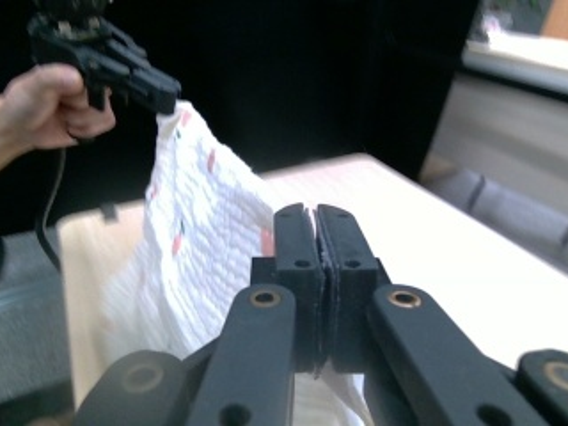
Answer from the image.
From the camera's viewpoint, the farther of the spot at (233, 110) and the spot at (412, 146) is the spot at (412, 146).
Between the spot at (291, 157) and the spot at (339, 176), the object deeper in the scene is the spot at (291, 157).
The distance from the spot at (112, 210) to the spot at (233, 110) is 67.9 cm.
A string stretched from the spot at (339, 176) to the spot at (412, 146) would measure 93.4 cm.
The spot at (497, 132) lies at roughly 161.3 cm from the camera.
The distance between the camera and the spot at (126, 50) comes out to 33.9 cm.
From where the picture was taken, the spot at (112, 210) is about 60.8 cm away.
